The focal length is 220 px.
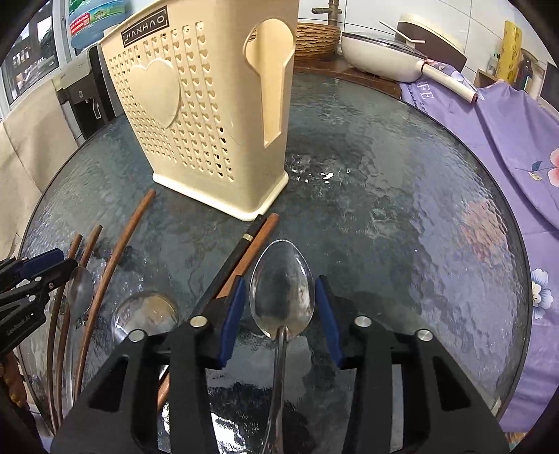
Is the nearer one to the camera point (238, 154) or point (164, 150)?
point (238, 154)

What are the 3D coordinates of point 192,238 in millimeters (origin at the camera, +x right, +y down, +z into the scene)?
(-66, 9, 155)

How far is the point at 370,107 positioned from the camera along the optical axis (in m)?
0.320

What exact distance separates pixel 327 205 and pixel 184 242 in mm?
117

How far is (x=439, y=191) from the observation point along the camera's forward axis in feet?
0.621

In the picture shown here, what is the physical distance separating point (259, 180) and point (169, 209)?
8.9cm

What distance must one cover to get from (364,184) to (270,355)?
16.5 centimetres

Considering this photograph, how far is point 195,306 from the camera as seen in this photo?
124 millimetres

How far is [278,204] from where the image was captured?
17.5cm

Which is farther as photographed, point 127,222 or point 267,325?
point 127,222

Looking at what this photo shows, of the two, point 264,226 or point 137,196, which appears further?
point 137,196

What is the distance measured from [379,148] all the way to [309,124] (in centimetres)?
9.6

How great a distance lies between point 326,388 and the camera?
94mm

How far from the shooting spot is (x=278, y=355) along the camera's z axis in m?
0.100

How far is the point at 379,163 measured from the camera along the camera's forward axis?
0.212 m

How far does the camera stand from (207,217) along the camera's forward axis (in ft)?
0.547

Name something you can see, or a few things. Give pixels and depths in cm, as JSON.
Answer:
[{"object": "utensil holder", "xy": [210, 115], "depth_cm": 9.9}]

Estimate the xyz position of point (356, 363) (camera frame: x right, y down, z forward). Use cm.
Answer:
(2.7, 4.9, 6.1)
